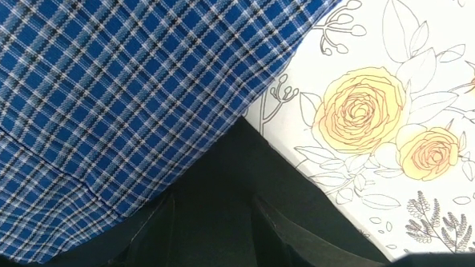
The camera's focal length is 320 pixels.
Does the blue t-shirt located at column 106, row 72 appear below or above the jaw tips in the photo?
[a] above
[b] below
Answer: a
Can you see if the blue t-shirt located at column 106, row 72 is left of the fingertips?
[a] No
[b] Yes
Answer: b
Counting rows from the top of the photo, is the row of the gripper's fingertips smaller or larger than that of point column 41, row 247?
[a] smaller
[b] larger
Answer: a
